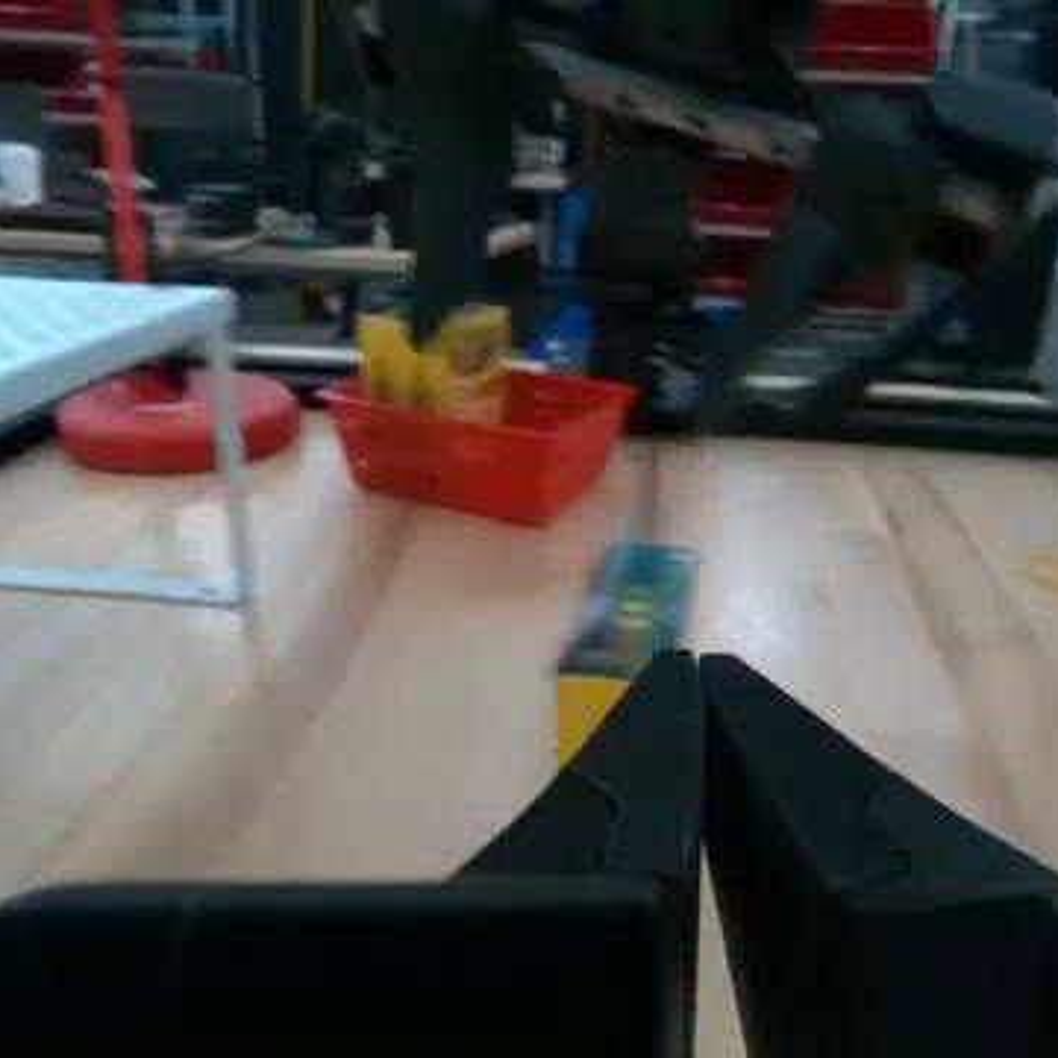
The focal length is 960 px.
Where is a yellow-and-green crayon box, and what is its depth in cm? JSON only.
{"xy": [445, 377], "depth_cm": 52.5}
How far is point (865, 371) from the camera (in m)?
0.67
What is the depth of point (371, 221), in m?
1.99
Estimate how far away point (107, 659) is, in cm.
38.0
